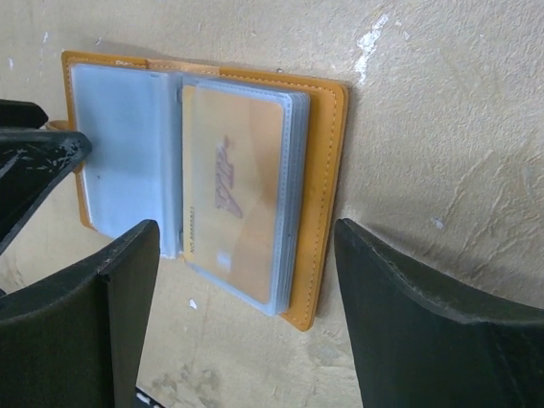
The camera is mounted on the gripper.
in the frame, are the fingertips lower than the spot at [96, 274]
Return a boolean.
False
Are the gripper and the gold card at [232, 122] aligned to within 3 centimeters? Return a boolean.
True
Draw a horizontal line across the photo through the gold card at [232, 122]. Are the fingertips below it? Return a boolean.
True
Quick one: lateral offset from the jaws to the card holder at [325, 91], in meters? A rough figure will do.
0.03 meters to the right
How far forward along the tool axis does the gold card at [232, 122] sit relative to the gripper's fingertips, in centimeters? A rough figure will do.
4 centimeters
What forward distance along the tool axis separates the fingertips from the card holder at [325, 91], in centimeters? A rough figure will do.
3 centimeters
